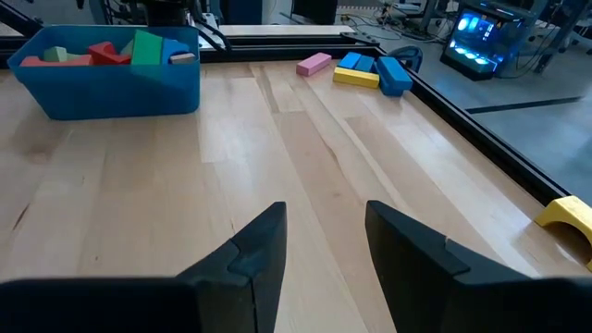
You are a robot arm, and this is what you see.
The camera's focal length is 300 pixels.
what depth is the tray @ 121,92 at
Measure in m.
~0.332 m
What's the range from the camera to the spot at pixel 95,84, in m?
~0.318 m
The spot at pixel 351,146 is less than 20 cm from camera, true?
no
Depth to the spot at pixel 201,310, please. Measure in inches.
~1.4 in
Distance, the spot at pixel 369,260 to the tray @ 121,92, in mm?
~312 mm
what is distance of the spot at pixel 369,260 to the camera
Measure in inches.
~9.5 in
